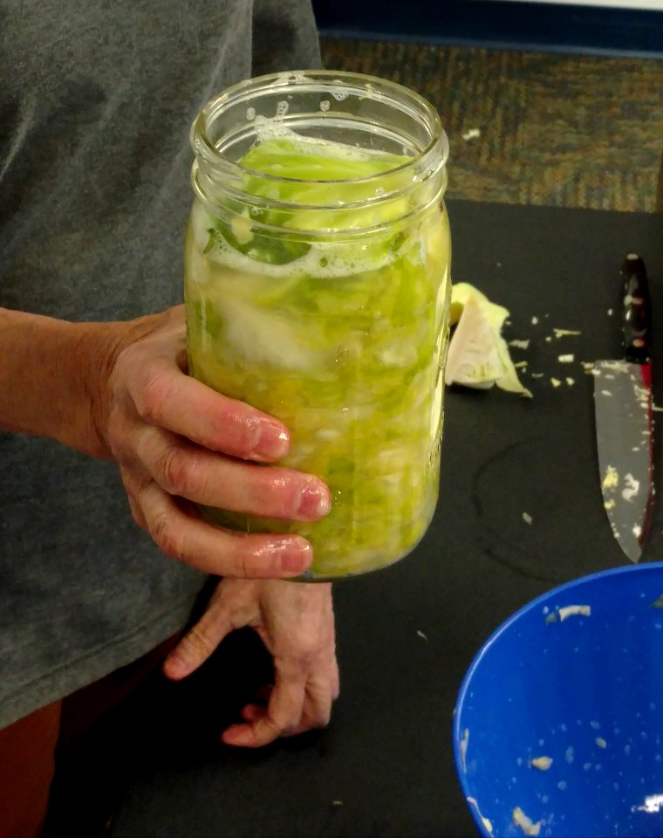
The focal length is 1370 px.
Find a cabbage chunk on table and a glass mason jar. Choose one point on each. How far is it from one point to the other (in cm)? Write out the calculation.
Cabbage chunk on table: pixel (479, 343), depth ≈ 78.4 cm
Glass mason jar: pixel (327, 294), depth ≈ 44.7 cm
Gap across the image ≈ 8.6 cm
Depth gap = 78.4 - 44.7 = 33.7 cm
Distance = √(gap across the image² + depth gap²) = √(8.6² + 33.7²) = 34.8 cm
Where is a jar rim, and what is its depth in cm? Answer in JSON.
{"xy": [317, 78], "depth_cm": 50.4}
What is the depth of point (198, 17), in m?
0.705
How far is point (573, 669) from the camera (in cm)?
56.8
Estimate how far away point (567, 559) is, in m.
0.687
